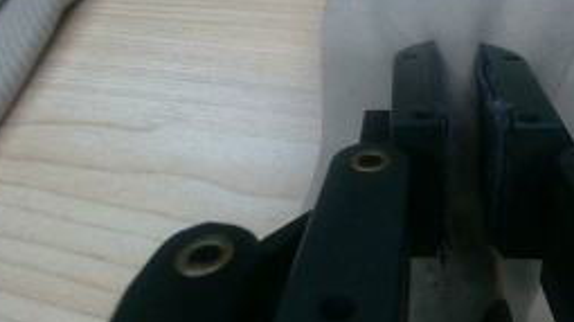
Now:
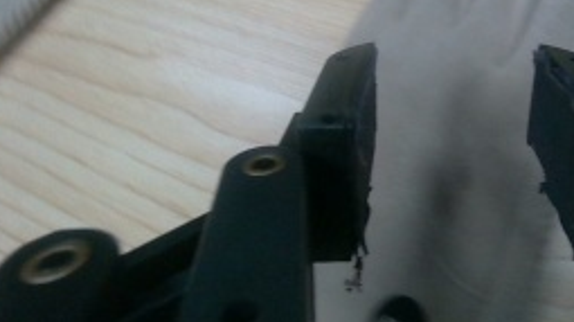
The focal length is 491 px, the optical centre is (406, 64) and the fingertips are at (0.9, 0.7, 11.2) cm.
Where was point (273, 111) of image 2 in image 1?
[298, 161]
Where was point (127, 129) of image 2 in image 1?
[144, 211]
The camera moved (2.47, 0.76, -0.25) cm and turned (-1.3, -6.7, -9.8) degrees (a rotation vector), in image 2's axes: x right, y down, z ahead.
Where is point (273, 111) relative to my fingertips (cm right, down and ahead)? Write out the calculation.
Match in image 1: (298, 161)
Lens distortion: small
Corrected for the turn = (298, 161) rotated by (1.3, 6.7, 9.8) degrees = (343, 133)
Parallax in x = 343 - 273 = 70 px
Pixels from centre = 343 - 406 = -63 px
Depth = (focal length × move right - pixels from centre × move ahead) / parallax = (491 × 2.47 - (-63) × (-0.25)) / 70 = (1212.77 - 15.75) / 70 = 1197.02 / 70 = 17.1 cm
Right of the camera = (x - centre x) × depth / focal length = (273 - 406) × 17.1 / 491 = -4.6 cm
Down from the camera = (y - centre y) × depth / focal length = (111 - 64) × 17.1 / 491 = 1.6 cm
Offset = (right, down, depth) - fingertips = (-4.6, 1.6, 17.1) - (0.9, 0.7, 11.2) = (-5.5, 0.9, 5.9) cm
Between the fingers? no
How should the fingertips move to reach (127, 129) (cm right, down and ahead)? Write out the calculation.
Match in image 1: (144, 211)
Lens distortion: small
Corrected for the turn = (144, 211) rotated by (1.3, 6.7, 9.8) degrees = (196, 152)
Parallax in x = 196 - 127 = 69 px
Pixels from centre = 196 - 406 = -210 px
Depth = (focal length × move right - pixels from centre × move ahead) / parallax = (491 × 2.47 - (-210) × (-0.25)) / 69 = (1212.77 - 52.5) / 69 = 1160.27 / 69 = 16.8 cm
Right of the camera = (x - centre x) × depth / focal length = (127 - 406) × 16.8 / 491 = -9.5 cm
Down from the camera = (y - centre y) × depth / focal length = (129 - 64) × 16.8 / 491 = 2.2 cm
Offset = (right, down, depth) - fingertips = (-9.5, 2.2, 16.8) - (0.9, 0.7, 11.2) = (-10.4, 1.5, 5.6) cm
Between the fingers? no
